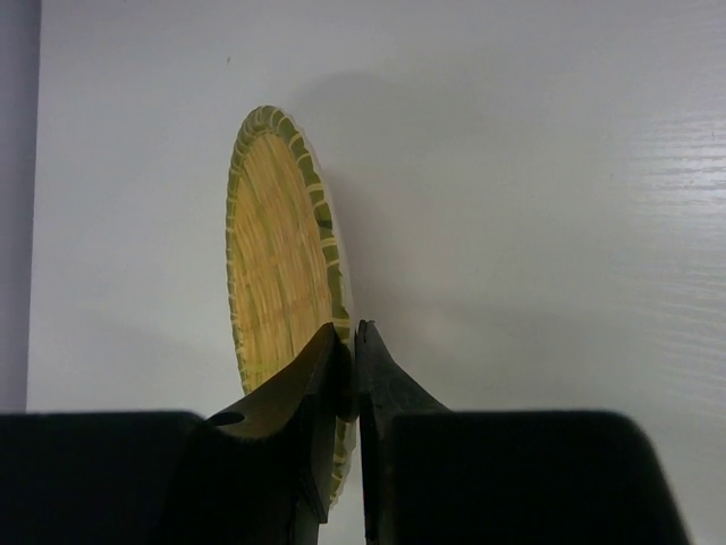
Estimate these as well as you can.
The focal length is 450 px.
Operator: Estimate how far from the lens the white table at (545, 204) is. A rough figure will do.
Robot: About 0.19 m
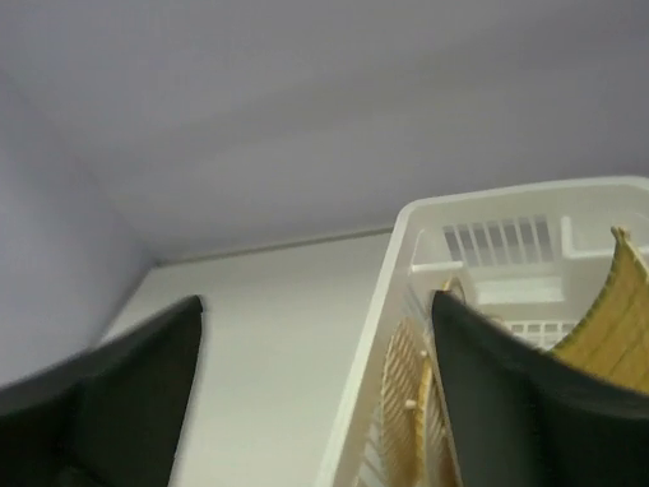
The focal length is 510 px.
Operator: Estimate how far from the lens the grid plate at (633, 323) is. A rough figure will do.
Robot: About 0.39 m
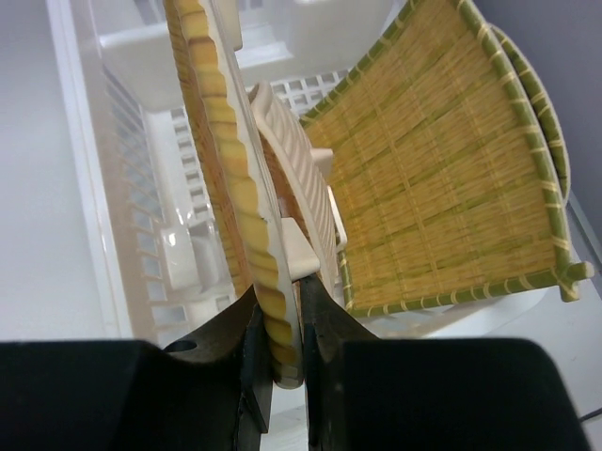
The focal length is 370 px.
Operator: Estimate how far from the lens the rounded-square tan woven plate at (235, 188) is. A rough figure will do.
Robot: About 0.10 m
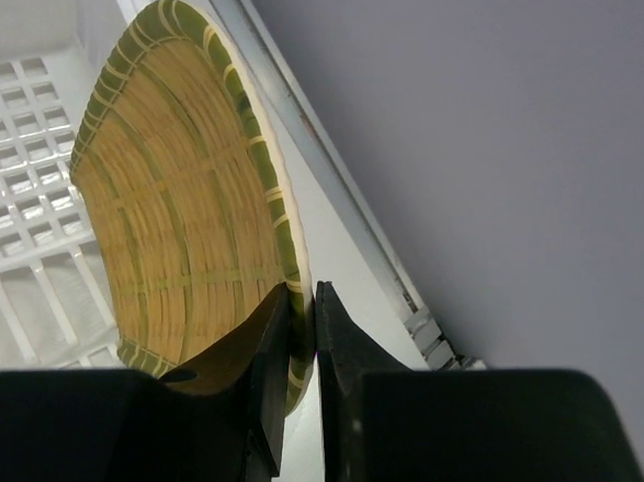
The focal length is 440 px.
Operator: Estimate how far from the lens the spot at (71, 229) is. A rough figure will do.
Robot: About 0.31 m
